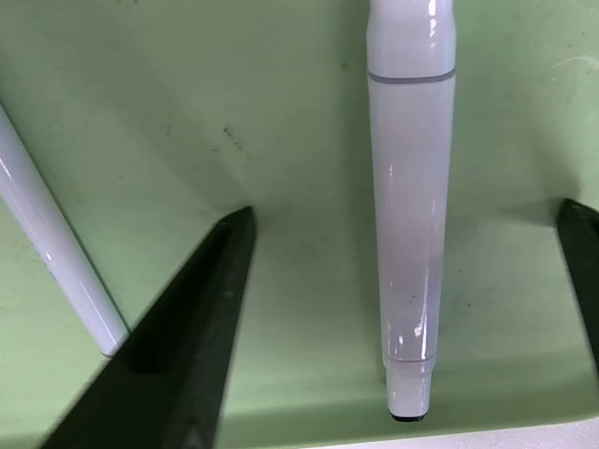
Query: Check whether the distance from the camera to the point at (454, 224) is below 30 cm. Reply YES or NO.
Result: YES
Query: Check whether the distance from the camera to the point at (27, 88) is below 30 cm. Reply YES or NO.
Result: YES
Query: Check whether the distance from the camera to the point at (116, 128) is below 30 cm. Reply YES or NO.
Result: YES
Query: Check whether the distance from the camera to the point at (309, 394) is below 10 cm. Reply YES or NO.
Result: NO
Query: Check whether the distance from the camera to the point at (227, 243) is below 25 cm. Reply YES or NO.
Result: YES
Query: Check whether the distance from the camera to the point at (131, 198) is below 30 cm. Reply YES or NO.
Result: YES
